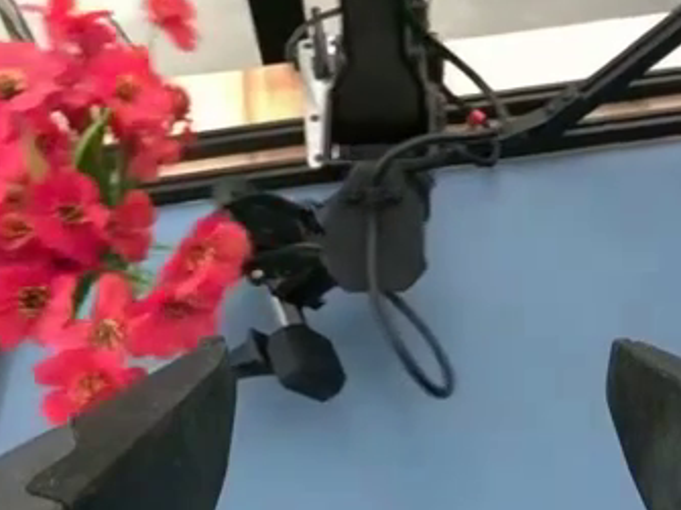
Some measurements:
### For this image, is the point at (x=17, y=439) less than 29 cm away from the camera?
no

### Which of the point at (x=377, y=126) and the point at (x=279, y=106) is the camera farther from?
Looks like the point at (x=279, y=106).

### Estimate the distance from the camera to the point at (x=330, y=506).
Roughly 45.8 cm.

